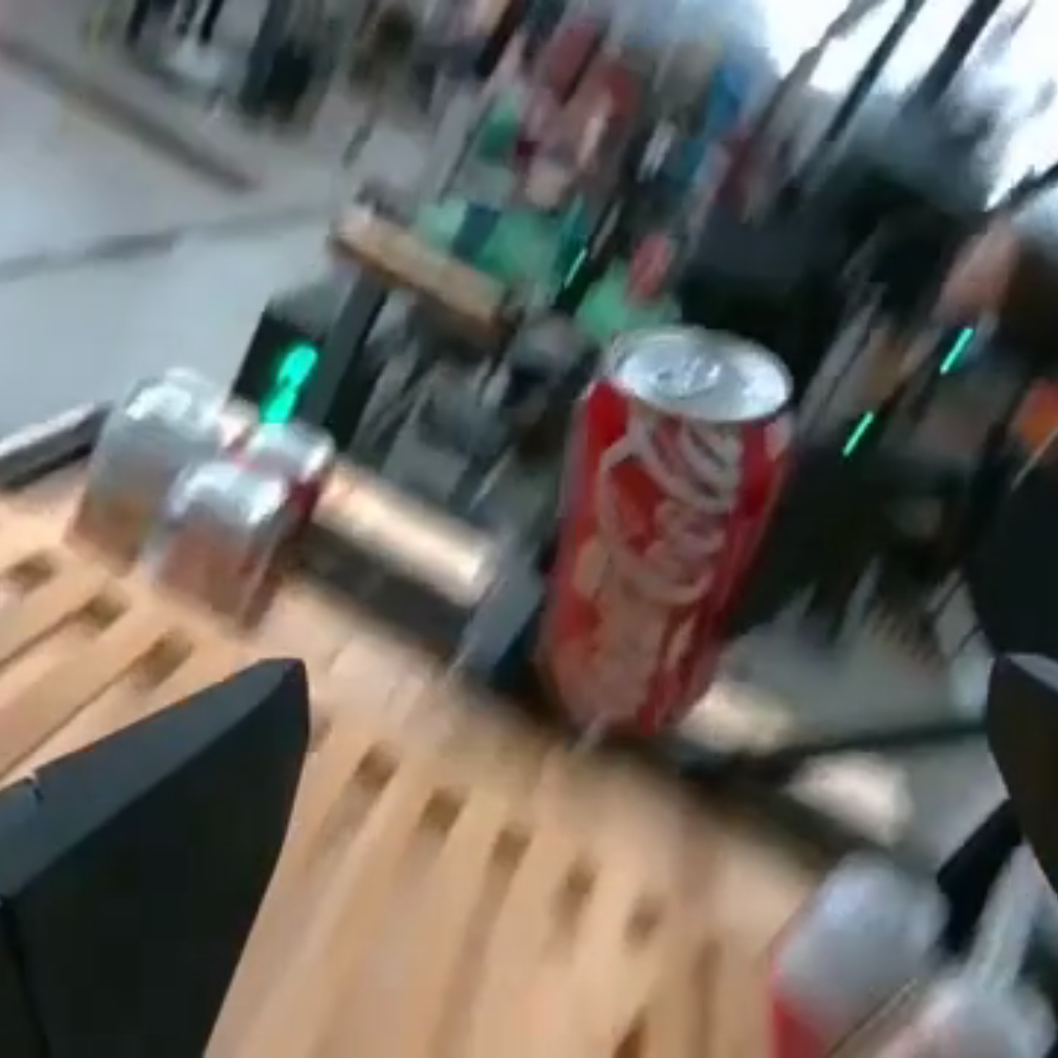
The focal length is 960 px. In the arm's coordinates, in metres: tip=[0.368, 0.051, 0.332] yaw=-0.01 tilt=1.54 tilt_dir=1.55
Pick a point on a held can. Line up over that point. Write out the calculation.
Held can: pixel (656, 530)
Where the gripper would land: below the image
Gap right in the image ≈ 0.026 m
Gap up in the image ≈ 0.136 m
Image right, in the arm's axes = (cos(yaw), sin(yaw)) = (cos(-0.01), sin(-0.01)) = (1.000, -0.010)
Image up, in the arm's axes = (-sin(yaw), cos(yaw)) = (0.010, 1.000)
Move = gap right × image right + gap up × image up = 0.026 × (1.000, -0.010) + 0.136 × (0.010, 1.000) = (0.027, 0.136) m
New position = tip + move = (0.368, 0.051) + (0.027, 0.136) = (0.395, 0.187) m
Length of the move = √(0.027² + 0.136²) = 0.139 m
Lined up before the move (within 0.02 m)? 0.139 ≥ 0.02, so no
